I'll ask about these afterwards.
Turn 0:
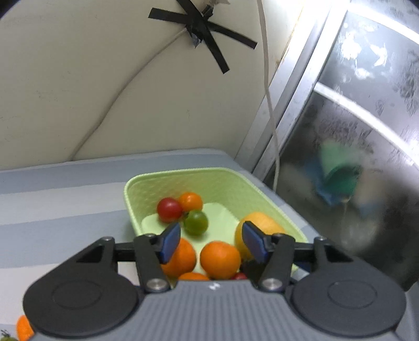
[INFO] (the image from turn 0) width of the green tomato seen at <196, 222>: 2.9 centimeters
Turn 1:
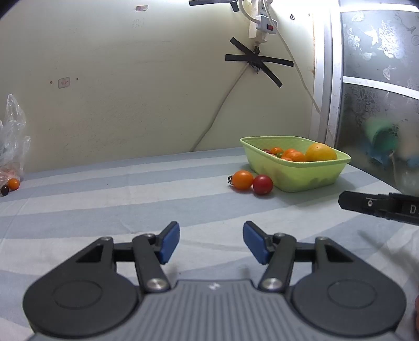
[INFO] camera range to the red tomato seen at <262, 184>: 26.4 centimeters
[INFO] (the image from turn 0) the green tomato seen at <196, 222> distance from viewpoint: 21.3 centimeters
